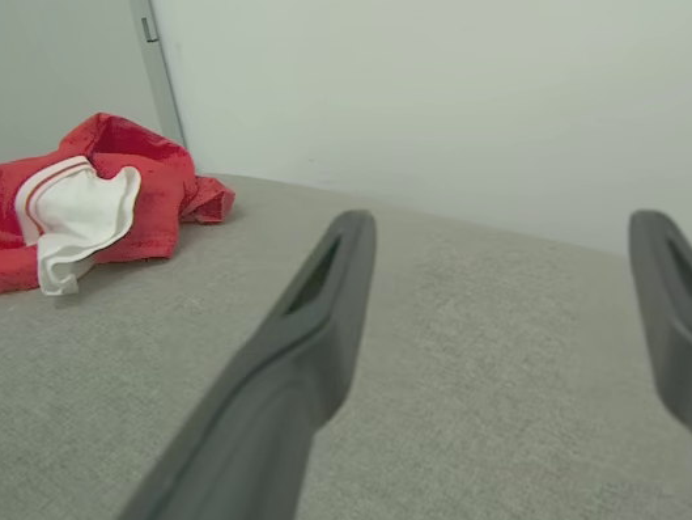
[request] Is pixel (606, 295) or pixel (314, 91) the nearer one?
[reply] pixel (606, 295)
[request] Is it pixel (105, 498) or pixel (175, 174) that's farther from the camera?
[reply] pixel (175, 174)
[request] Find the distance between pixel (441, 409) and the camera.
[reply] about 0.312 m
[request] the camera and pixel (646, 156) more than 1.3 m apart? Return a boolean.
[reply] false
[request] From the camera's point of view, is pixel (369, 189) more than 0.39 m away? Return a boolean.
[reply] true
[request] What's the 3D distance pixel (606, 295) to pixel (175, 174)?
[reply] about 0.346 m
